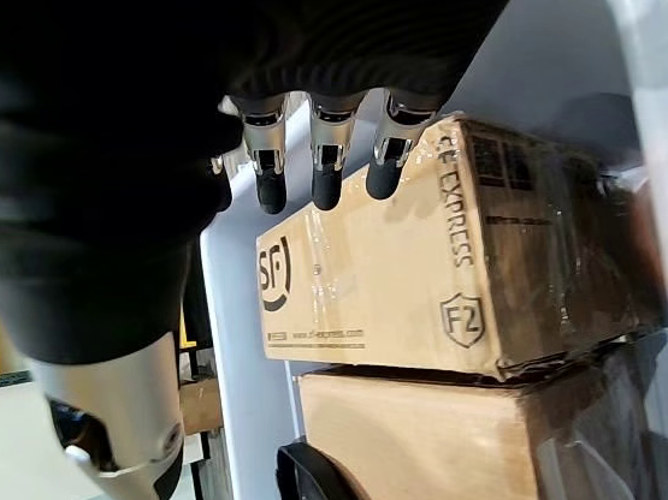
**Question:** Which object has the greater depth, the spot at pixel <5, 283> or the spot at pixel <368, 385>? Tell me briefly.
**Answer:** The farther one is the spot at pixel <368, 385>.

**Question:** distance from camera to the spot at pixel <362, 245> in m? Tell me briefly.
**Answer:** I'd say 0.287 metres.

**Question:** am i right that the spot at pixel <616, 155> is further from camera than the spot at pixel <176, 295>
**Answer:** Yes.

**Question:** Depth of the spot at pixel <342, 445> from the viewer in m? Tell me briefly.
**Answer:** 0.370 metres.

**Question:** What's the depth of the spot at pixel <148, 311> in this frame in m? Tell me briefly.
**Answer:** Depth: 0.075 metres.

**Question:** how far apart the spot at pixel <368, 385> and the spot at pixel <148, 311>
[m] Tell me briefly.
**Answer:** roughly 0.297 metres

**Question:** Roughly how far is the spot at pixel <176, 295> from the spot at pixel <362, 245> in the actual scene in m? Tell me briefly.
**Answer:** Around 0.214 metres, point to point.

